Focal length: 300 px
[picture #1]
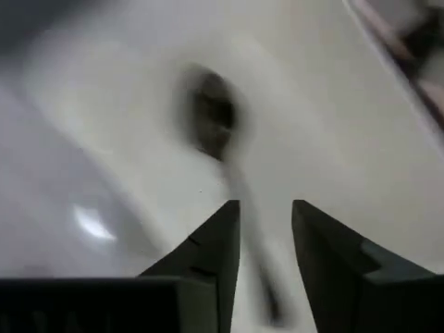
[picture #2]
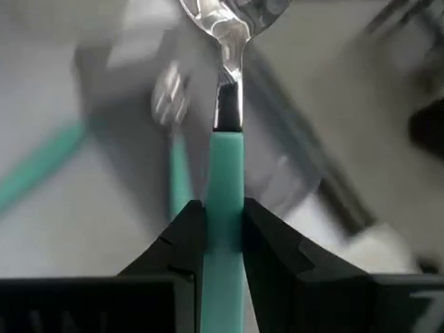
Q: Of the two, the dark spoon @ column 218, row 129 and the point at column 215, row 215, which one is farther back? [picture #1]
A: I think the dark spoon @ column 218, row 129.
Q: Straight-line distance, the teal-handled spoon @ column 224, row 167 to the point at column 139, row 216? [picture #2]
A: I get 0.193 m.
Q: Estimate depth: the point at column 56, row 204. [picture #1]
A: I'd estimate 0.202 m.
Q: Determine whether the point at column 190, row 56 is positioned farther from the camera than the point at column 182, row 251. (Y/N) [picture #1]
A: Y
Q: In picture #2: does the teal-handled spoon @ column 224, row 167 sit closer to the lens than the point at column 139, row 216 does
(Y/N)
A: Y
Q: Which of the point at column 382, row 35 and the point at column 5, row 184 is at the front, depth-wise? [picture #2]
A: The point at column 5, row 184 is closest.
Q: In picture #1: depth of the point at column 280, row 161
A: About 0.209 m.
